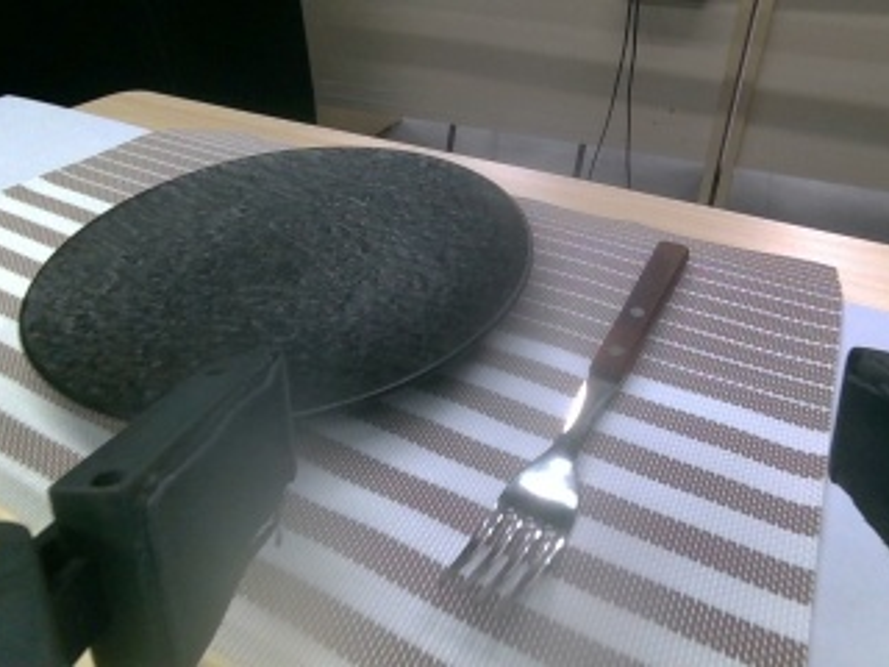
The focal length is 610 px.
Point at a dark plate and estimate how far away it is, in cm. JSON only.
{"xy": [281, 273], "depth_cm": 27.2}
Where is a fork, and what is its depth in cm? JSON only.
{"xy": [587, 404], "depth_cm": 22.0}
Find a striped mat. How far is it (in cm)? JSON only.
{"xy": [737, 459], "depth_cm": 20.0}
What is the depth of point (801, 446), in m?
0.205
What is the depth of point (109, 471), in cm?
6.1
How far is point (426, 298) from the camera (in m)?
0.251
